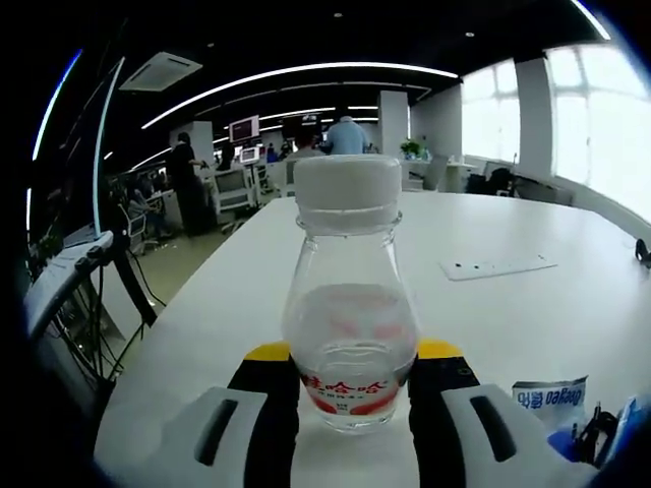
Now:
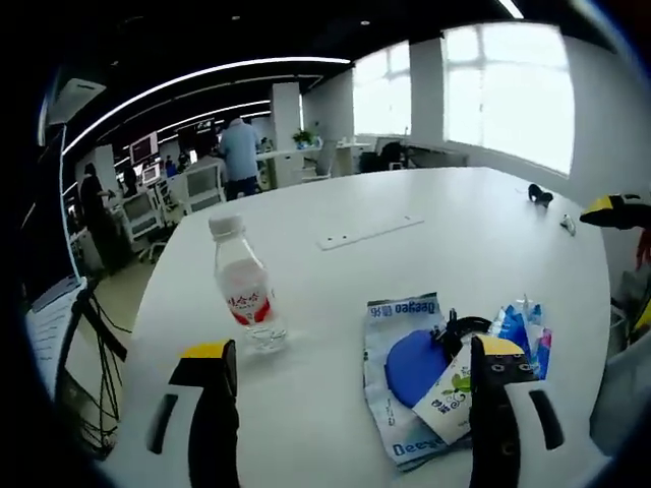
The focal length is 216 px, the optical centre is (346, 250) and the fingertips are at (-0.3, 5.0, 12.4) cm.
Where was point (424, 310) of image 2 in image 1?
[570, 401]
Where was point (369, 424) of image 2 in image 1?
out of view
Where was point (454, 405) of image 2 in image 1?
out of view
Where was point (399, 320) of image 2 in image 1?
[546, 414]
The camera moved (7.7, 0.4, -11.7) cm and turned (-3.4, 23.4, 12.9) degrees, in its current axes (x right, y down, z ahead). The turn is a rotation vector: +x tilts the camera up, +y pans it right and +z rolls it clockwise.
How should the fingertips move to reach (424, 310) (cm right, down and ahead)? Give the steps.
In image 1: (570, 401)
Lens distortion: too large to triangulate
Estimated depth ≈ 27.4 cm
Right of the camera ≈ 10.7 cm
Down from the camera ≈ 8.2 cm
From the fingertips = (right, down, depth) - fingertips = (10.7, 8.2, 27.4) - (-0.3, 5.0, 12.4) = (11.0, 3.2, 15.0) cm
Is that point where the fingertips would close? no
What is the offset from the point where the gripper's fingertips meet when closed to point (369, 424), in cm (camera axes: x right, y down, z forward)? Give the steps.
In image 1: out of view, so can't triangulate
Estimated depth ≈ 16.1 cm
Right of the camera ≈ 2.3 cm
Down from the camera ≈ 17.2 cm
From the fingertips = (right, down, depth) - fingertips = (2.3, 17.2, 16.1) - (-0.3, 5.0, 12.4) = (2.6, 12.2, 3.7) cm
Is that point where the fingertips would close? no
